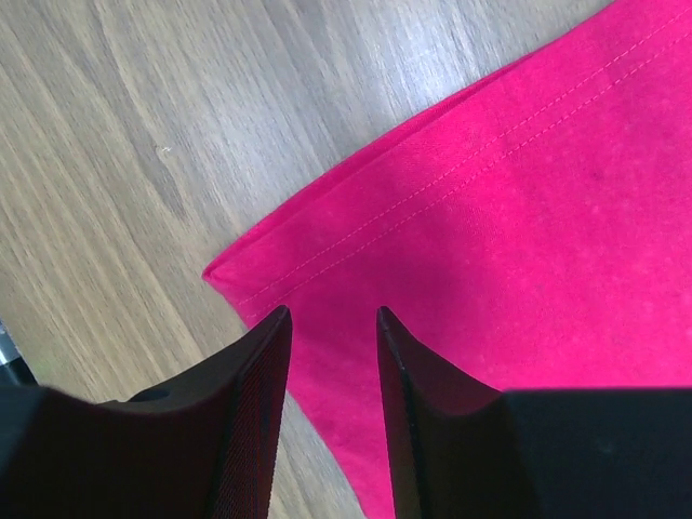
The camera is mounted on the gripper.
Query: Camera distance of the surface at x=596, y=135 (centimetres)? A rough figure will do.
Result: 14 centimetres
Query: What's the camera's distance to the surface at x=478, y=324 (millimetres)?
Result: 157 millimetres
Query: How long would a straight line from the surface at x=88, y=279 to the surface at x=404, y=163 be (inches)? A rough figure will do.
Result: 5 inches
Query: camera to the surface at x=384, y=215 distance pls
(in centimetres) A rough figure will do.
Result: 15 centimetres
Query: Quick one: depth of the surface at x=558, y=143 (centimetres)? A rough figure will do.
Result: 14 centimetres
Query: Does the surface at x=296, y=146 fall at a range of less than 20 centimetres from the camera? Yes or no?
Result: Yes
